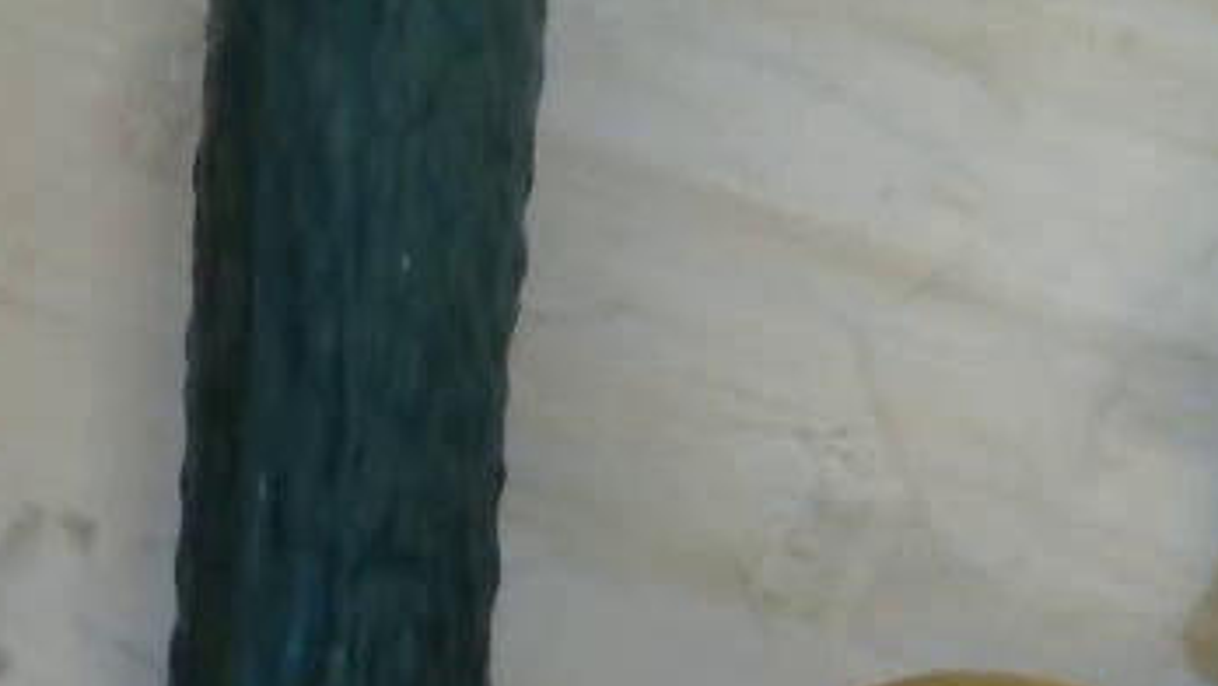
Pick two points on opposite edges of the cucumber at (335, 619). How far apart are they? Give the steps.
Real size: about 3.3 cm
Endpoints: (178, 602), (487, 636)
Size in the image = sqrt((487 - 178)^2 + (636 - 602)^2) = 311 px
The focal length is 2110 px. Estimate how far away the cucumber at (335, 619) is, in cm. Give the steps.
Distance from the camera = focal length * real size / size in the image = 2110 * 3.3 / 311 = 22.4 cm
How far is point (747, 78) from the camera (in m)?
0.261
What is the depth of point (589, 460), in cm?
25.0
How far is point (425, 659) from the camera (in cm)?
21.8
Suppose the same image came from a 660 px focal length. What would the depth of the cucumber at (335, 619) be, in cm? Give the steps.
Distance from the camera = focal length * real size / size in the image = 660 * 3.3 / 311 = 7.0 cm
